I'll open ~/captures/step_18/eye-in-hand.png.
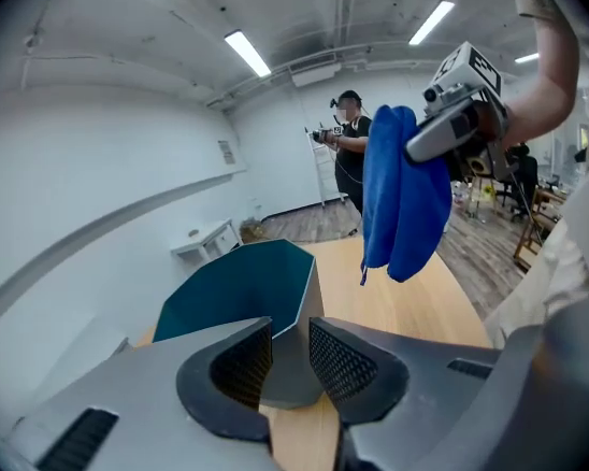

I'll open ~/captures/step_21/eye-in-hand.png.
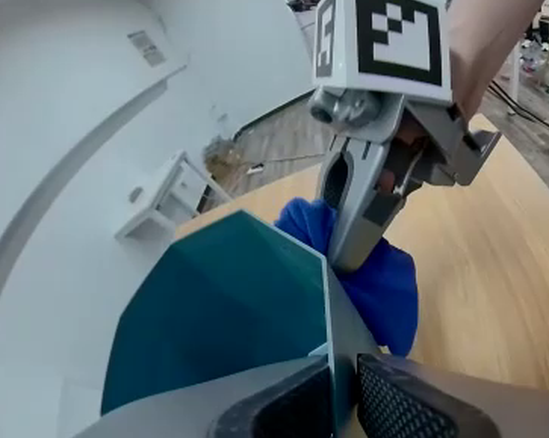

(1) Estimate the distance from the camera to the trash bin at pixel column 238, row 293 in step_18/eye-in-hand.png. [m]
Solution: 0.329
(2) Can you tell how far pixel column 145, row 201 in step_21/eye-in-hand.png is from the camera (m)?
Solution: 1.880
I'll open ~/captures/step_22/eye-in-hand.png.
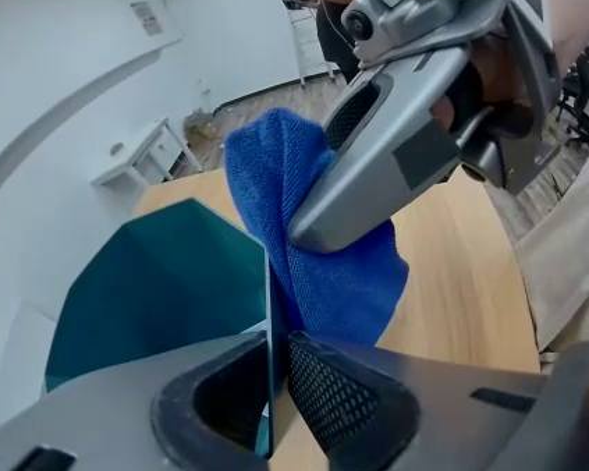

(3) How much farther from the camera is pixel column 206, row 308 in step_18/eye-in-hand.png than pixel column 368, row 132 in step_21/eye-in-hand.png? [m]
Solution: 0.148
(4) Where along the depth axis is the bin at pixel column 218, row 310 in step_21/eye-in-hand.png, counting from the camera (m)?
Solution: 0.225
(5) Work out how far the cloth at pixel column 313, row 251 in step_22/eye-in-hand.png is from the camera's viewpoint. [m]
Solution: 0.119
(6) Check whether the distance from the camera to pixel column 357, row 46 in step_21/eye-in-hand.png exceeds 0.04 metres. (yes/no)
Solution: Yes.
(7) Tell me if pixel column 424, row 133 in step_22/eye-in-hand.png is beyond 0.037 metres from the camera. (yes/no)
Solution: Yes.
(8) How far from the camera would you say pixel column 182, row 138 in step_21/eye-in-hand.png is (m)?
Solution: 3.147
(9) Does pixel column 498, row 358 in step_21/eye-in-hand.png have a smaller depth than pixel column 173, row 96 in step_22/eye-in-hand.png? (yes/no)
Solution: Yes.
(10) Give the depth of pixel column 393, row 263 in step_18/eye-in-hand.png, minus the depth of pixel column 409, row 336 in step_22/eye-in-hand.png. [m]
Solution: -0.172
